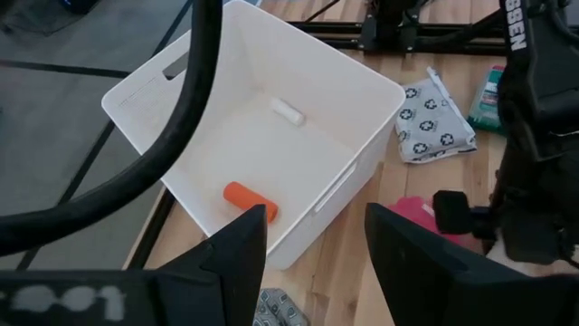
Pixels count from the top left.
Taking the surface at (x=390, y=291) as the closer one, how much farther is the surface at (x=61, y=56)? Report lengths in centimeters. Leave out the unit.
246
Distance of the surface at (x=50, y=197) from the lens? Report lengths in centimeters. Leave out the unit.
182
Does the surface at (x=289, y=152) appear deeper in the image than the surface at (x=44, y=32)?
No
